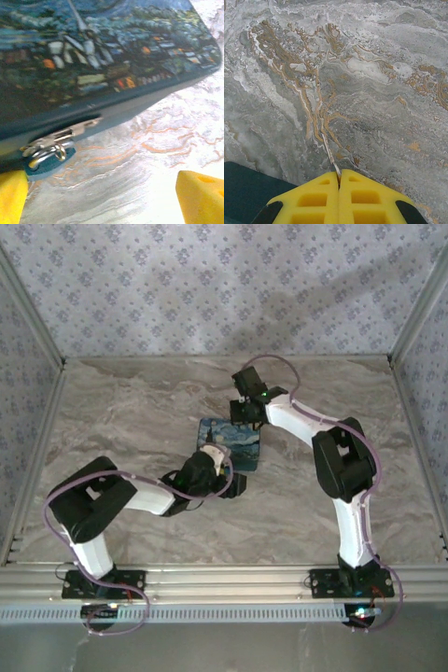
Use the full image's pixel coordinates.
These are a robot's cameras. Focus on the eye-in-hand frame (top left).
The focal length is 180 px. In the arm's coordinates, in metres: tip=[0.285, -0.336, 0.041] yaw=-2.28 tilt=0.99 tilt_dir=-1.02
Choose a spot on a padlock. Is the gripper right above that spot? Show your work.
Padlock: pixel (47, 156)
Spot straight below the gripper: (85, 185)
Offset right in the image ≈ -0.029 m
Offset up in the image ≈ 0.008 m
Image right, in the arm's axes = (cos(yaw), sin(yaw)) = (cos(-2.28), sin(-2.28)) = (-0.651, -0.759)
Image up, in the arm's axes = (-sin(yaw), cos(yaw)) = (0.759, -0.651)
Move = offset right · image right + offset up · image up = -0.029 · (-0.651, -0.759) + 0.008 · (0.759, -0.651) = (0.025, 0.017) m
Target = tip + move = (0.285, -0.336) + (0.025, 0.017) = (0.310, -0.319) m
Length of the move = √(0.025² + 0.017²) = 0.030 m
Lined up (within 0.02 m)? 0.030 ≥ 0.02, so no
